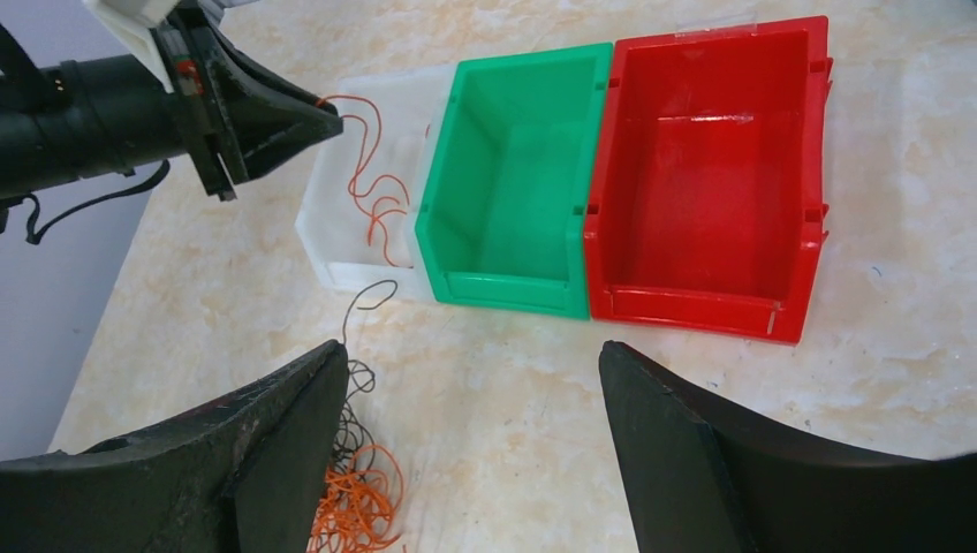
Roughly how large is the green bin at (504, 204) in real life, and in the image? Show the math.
Real size ≈ 18.2 cm
Edges: (498, 306), (522, 54)
Size in pixels = √((522 − 498)² + (306 − 54)²) = 253 px
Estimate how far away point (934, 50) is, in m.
0.318
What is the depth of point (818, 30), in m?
0.274
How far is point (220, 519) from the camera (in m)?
0.076
